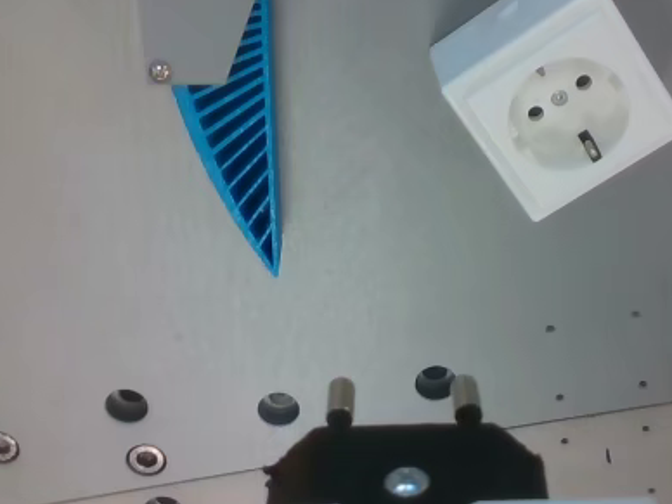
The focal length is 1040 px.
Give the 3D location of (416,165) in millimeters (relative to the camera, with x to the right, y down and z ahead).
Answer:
(31, -34, 404)

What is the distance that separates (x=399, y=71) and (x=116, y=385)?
184mm

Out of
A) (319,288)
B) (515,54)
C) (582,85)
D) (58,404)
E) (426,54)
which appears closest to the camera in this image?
(515,54)

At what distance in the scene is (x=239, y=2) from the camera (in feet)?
1.110

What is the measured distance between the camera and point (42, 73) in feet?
1.277

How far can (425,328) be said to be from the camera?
0.439 metres

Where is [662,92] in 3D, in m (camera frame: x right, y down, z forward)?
(0.107, -0.052, 0.340)

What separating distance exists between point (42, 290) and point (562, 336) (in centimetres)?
21.6

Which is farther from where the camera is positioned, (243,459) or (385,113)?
(243,459)

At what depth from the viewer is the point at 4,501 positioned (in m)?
0.488

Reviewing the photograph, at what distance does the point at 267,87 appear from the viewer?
0.358 meters

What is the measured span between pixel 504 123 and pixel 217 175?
103 millimetres

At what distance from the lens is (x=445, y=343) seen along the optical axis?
44.2 centimetres

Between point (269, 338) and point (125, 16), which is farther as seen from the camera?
point (269, 338)

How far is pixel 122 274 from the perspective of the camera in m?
0.429

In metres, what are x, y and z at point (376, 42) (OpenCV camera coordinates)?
(0.015, -0.077, 0.381)

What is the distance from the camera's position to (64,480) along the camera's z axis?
0.482m

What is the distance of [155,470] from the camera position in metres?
0.477

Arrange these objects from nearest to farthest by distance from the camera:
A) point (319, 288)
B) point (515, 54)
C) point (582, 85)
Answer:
point (515, 54) < point (582, 85) < point (319, 288)

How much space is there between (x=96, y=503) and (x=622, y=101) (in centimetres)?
29.9

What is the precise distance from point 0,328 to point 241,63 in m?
0.167

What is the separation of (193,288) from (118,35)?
10.7 cm
